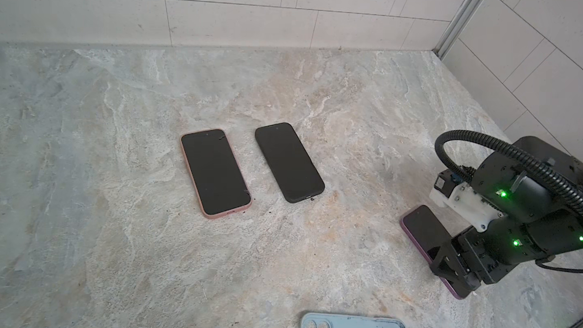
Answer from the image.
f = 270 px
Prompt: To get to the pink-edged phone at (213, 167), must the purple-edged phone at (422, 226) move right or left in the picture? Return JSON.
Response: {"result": "left"}

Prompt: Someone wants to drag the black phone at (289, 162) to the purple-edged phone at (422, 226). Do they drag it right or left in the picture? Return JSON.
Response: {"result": "right"}

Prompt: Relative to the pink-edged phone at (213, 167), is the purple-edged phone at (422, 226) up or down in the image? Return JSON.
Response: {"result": "down"}

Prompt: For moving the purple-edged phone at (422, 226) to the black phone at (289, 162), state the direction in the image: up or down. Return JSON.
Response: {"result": "up"}

